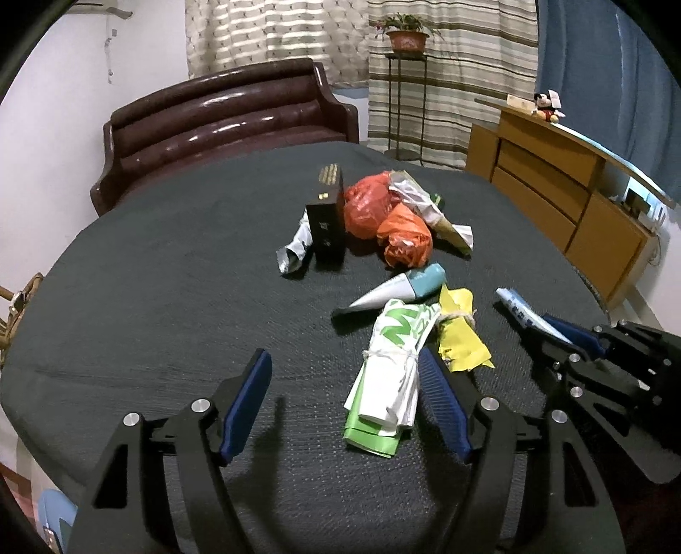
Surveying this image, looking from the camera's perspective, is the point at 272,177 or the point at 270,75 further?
the point at 270,75

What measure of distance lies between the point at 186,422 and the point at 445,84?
86.17 inches

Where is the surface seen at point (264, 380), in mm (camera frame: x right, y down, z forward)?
(-33, 38, 98)

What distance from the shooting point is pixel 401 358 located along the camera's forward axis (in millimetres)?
103

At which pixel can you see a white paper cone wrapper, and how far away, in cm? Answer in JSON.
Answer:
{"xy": [430, 209], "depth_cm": 16.8}

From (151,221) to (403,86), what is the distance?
1.976 meters

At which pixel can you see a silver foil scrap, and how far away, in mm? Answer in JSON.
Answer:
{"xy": [294, 252], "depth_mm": 179}

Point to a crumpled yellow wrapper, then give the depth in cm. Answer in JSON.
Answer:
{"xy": [462, 337], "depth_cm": 11.5}

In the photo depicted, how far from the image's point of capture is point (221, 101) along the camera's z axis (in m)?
1.425

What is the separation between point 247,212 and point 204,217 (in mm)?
60

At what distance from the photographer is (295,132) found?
1604 mm

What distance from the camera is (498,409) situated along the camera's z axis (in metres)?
0.066

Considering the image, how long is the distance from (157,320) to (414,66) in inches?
82.21

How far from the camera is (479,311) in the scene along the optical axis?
154mm

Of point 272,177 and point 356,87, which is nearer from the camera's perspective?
point 272,177

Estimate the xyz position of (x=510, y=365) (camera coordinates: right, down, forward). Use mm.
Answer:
(92, 44, 121)

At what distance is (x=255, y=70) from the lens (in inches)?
54.36

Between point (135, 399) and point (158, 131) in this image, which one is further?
point (158, 131)

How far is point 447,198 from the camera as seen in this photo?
0.275 metres

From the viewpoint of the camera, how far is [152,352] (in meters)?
0.138

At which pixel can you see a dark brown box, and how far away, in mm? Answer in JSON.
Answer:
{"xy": [327, 222], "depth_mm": 161}
